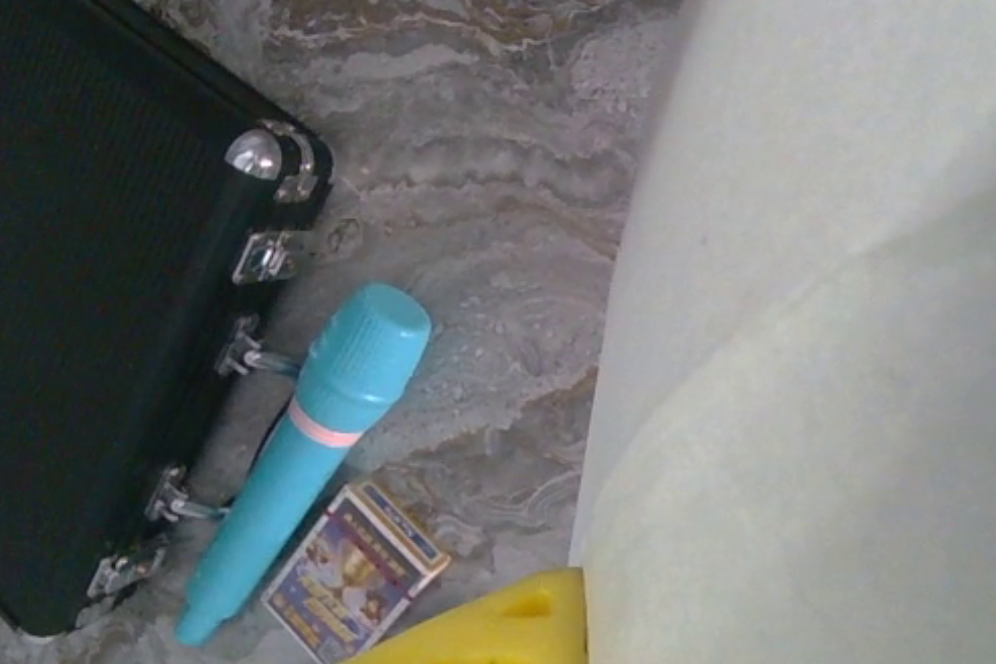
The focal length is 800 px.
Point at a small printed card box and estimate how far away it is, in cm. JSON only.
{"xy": [351, 569], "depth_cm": 38.2}
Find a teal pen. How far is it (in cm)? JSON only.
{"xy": [304, 454], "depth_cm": 36.0}
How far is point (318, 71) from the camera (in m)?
0.376
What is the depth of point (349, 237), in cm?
38.1
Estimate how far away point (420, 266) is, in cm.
37.0
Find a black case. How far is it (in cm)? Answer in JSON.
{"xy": [61, 231], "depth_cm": 35.4}
